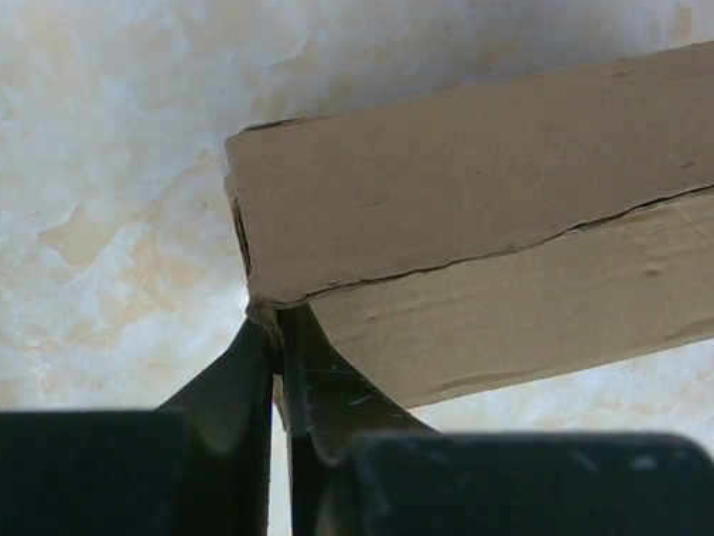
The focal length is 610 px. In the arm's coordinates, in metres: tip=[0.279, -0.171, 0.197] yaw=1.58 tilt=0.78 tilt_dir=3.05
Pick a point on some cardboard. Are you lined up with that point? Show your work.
Cardboard: pixel (533, 226)
Where the gripper would land, going straight down: (248, 236)
Error right in the picture: about 0.061 m
Error up in the picture: about 0.020 m
Picture right, in the arm's axes = (cos(yaw), sin(yaw)) = (cos(1.58), sin(1.58)) = (-0.009, 1.000)
Picture up, in the arm's axes = (-sin(yaw), cos(yaw)) = (-1.000, -0.009)
Move = error right * picture right + error up * picture up = 0.061 * (-0.009, 1.000) + 0.020 * (-1.000, -0.009) = (-0.021, 0.061) m
Target = tip + move = (0.279, -0.171) + (-0.021, 0.061) = (0.258, -0.110) m
Length of the move = sqrt((-0.021)^2 + 0.061^2) = 0.065 m
Lined up (within 0.02 m)? 0.065 >= 0.02, so no
